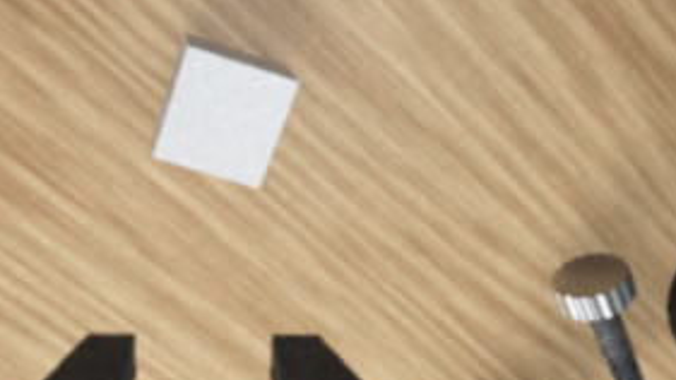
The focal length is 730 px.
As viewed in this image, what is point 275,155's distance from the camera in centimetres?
28.1

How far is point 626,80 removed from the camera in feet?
0.994

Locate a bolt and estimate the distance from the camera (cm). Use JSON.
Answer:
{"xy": [600, 301], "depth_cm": 30.4}

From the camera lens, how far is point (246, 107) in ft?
0.797

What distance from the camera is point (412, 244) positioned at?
30.8 cm

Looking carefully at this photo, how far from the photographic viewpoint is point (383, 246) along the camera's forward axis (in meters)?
0.306

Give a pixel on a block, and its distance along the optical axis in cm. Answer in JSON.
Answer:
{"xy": [222, 111], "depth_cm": 24.2}

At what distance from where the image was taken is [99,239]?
27.6 centimetres

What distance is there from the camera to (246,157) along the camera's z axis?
0.817 ft
